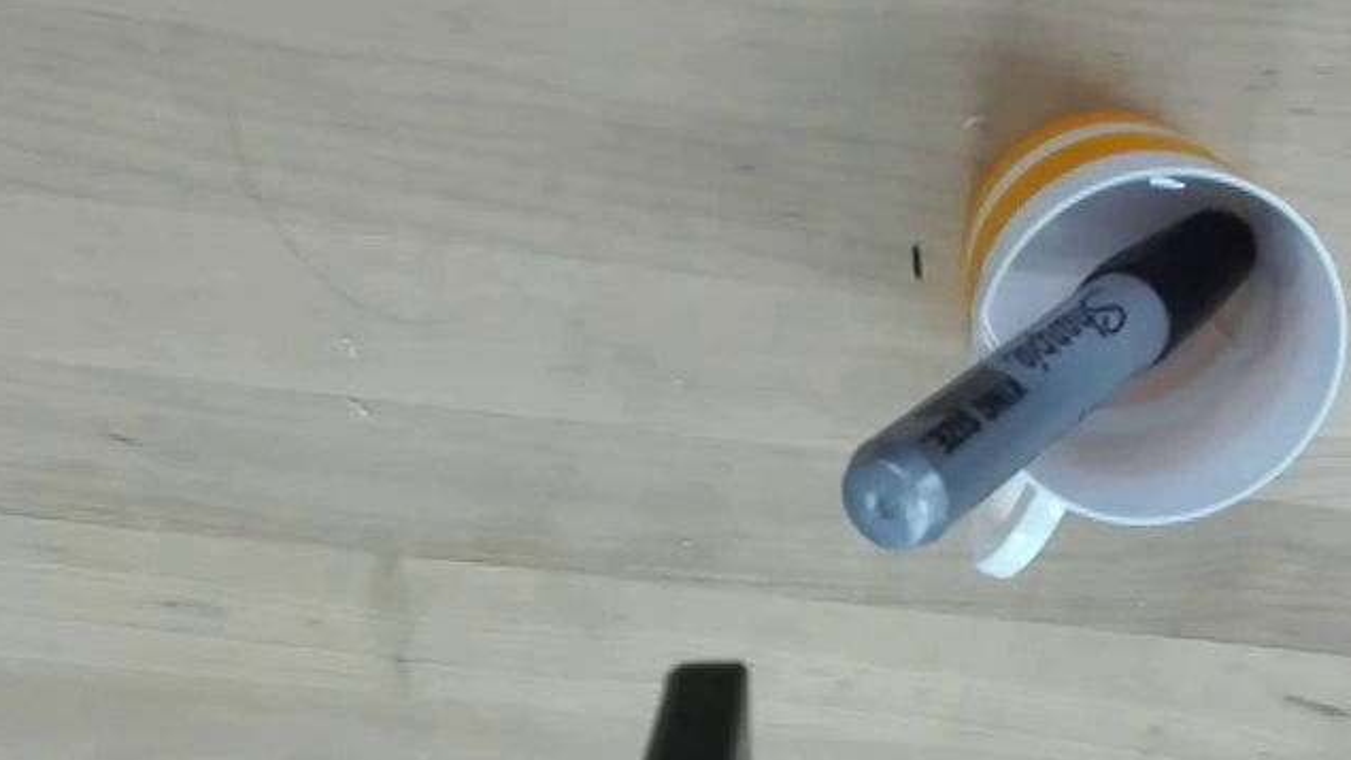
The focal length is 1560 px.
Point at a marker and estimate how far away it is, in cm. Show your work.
Pixel: (992, 420)
Endpoints: (1018, 332), (1084, 415)
Size in pixels = √((1084 − 1018)² + (415 − 332)²) = 106 px
Actual size ≈ 2.0 cm
Depth = focal length × actual size ÷ size in pixels = 1560 × 2.0 ÷ 106 = 29.4 cm
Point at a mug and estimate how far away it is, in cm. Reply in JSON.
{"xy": [1201, 431], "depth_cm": 33.5}
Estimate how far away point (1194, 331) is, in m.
0.34
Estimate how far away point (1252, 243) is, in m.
0.35
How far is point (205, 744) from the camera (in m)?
0.43
